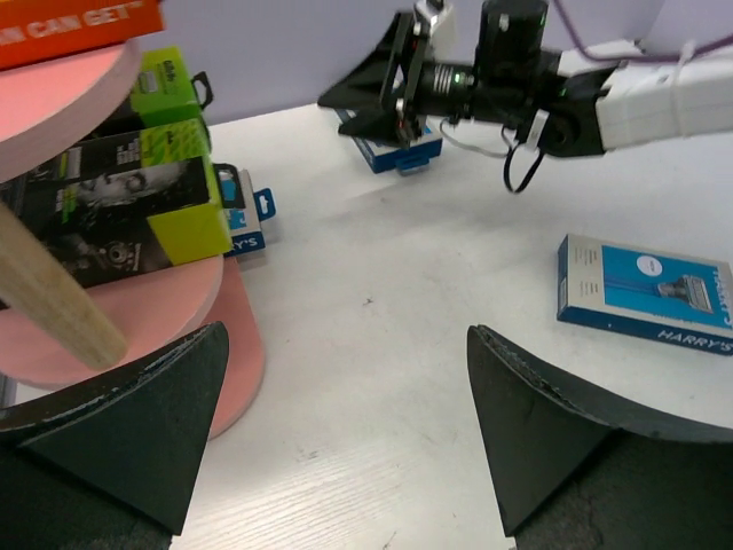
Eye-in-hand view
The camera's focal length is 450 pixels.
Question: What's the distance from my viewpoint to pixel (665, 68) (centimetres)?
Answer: 34.5 centimetres

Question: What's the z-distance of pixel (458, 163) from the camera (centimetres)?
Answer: 68.4 centimetres

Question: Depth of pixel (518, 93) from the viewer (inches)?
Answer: 16.6 inches

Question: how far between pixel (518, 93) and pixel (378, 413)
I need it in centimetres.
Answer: 34.3 centimetres

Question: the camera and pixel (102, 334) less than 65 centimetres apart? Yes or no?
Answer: yes

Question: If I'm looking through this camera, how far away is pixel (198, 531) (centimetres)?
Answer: 40.6 centimetres

